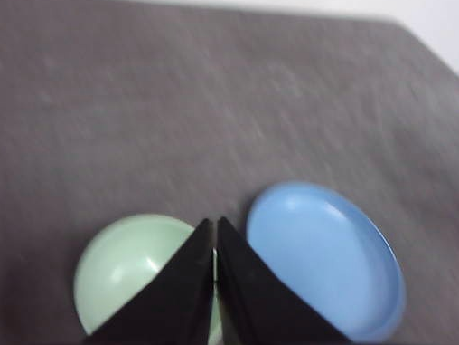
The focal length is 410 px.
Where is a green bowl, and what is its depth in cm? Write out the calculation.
Pixel: (129, 272)
Edge pixels: (74, 302), (169, 216)
Apparent size = √((169 - 74)² + (302 - 216)²) = 128 px
Real size ≈ 11.4 cm
Distance = focal length × real size / apparent size = 410 × 11.4 / 128 = 36.5 cm
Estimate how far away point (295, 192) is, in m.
0.55
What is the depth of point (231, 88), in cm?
68.7
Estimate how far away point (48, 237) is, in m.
0.41
